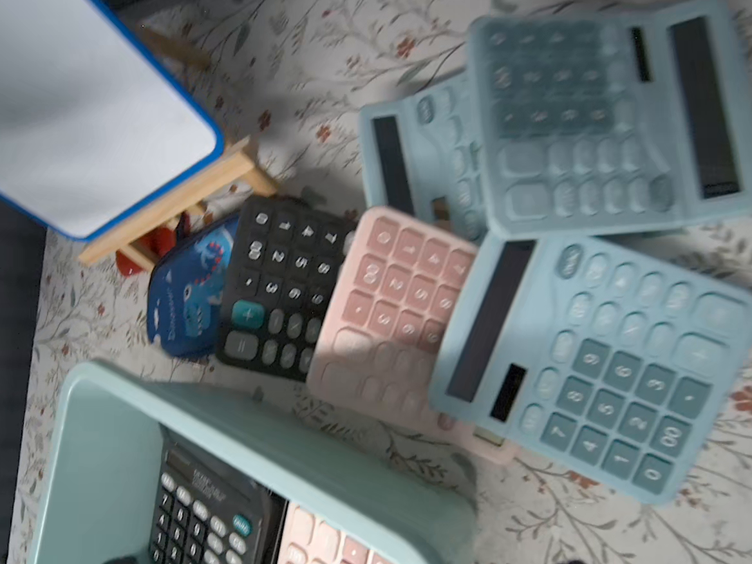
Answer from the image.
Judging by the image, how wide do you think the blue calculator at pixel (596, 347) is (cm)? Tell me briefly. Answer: Probably around 15.0 centimeters.
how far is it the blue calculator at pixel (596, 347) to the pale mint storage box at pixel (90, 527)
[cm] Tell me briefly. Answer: About 37.7 centimeters.
